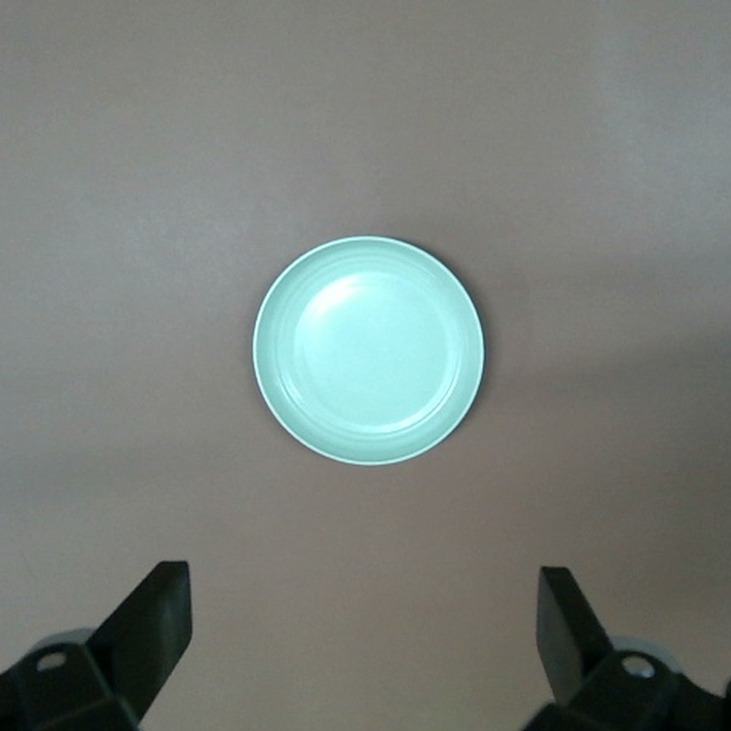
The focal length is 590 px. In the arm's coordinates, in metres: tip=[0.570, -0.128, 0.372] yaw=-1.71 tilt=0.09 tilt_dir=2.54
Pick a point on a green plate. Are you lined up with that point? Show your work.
Green plate: pixel (369, 351)
Spot straight below the gripper: (406, 372)
Gap right in the image ≈ -0.034 m
Gap up in the image ≈ 0.020 m
Image right, in the arm's axes = (cos(yaw), sin(yaw)) = (cos(-1.71), sin(-1.71)) = (-0.139, -0.990)
Image up, in the arm's axes = (-sin(yaw), cos(yaw)) = (0.990, -0.139)
Move = gap right × image right + gap up × image up = -0.034 × (-0.139, -0.990) + 0.020 × (0.990, -0.139) = (0.025, 0.031) m
Target = tip + move = (0.570, -0.128) + (0.025, 0.031) = (0.595, -0.097) m
Distance to move = √(0.025² + 0.031²) = 0.040 m
Lined up (within 0.02 m)? 0.040 ≥ 0.02, so no
